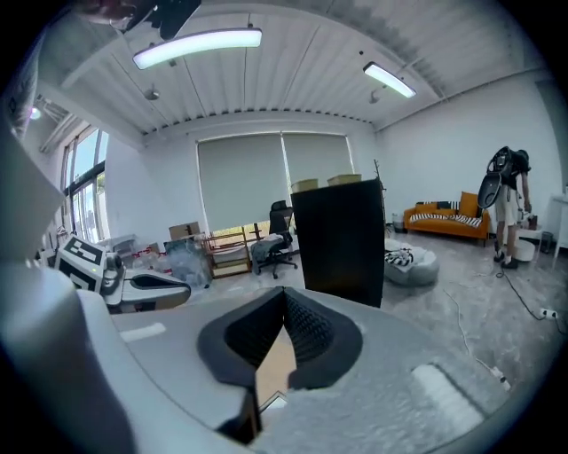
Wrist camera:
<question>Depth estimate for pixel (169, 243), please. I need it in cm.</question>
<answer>approximately 153 centimetres</answer>
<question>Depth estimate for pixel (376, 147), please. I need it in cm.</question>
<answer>approximately 283 centimetres</answer>
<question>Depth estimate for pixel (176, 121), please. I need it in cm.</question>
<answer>approximately 164 centimetres</answer>
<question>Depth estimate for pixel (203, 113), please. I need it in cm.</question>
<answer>approximately 169 centimetres</answer>
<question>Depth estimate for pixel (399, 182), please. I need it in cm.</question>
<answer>approximately 259 centimetres</answer>
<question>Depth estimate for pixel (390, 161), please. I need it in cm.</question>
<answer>approximately 269 centimetres</answer>
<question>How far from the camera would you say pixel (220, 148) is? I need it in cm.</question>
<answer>approximately 217 centimetres</answer>
